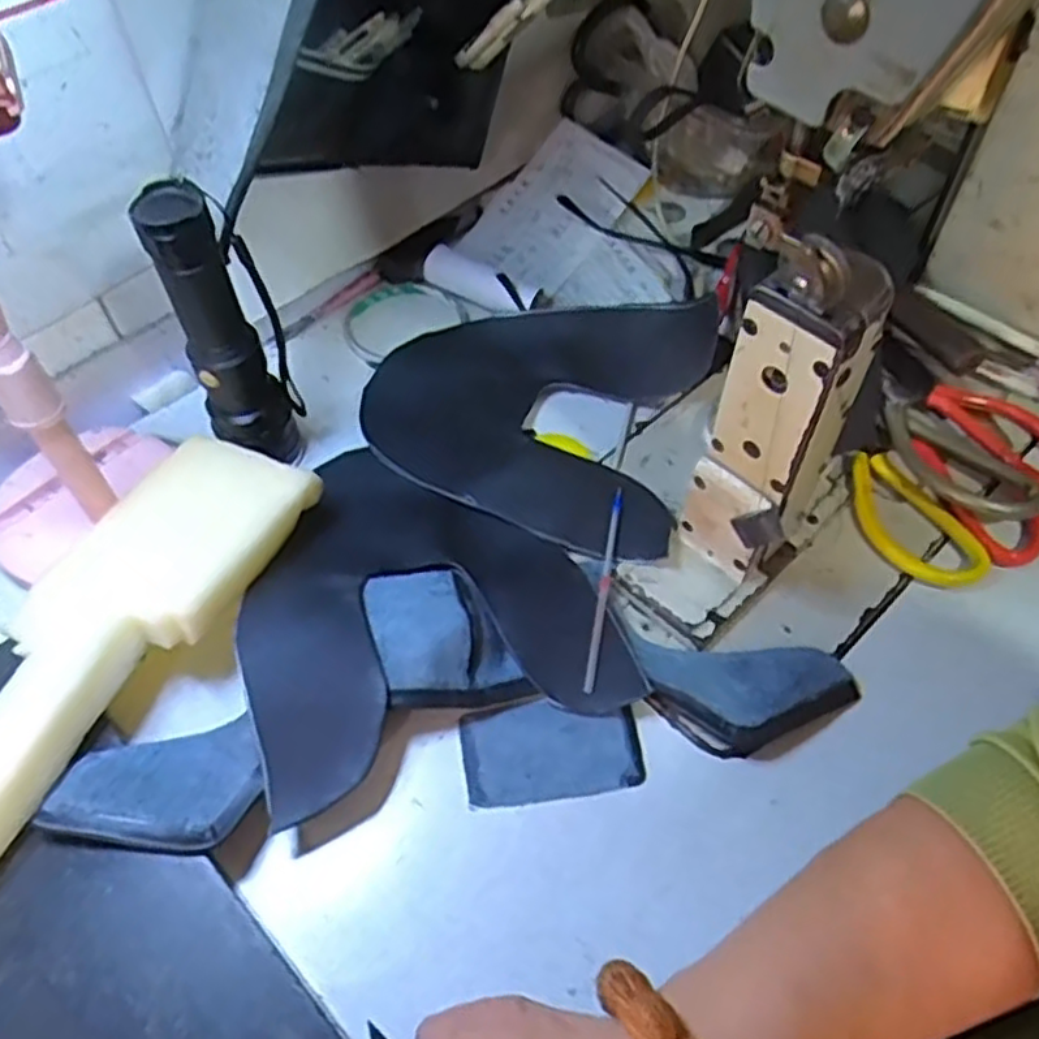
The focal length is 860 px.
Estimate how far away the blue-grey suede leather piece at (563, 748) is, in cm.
42.1
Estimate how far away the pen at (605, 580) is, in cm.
46.1
